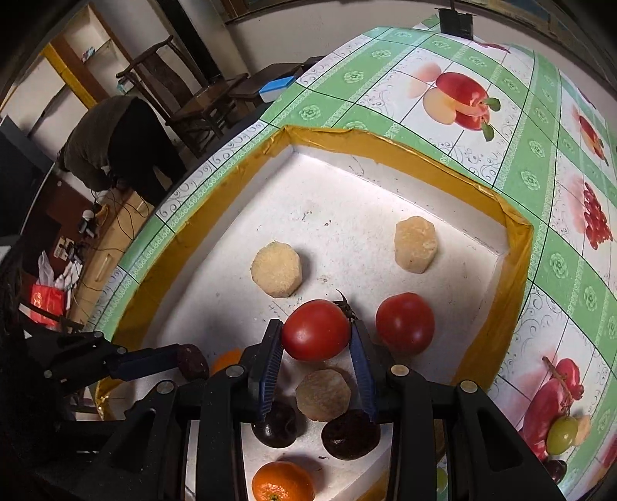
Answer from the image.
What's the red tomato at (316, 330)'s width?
3.3 cm
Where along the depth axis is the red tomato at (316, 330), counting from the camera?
10.5 cm
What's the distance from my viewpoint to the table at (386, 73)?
17.4 cm
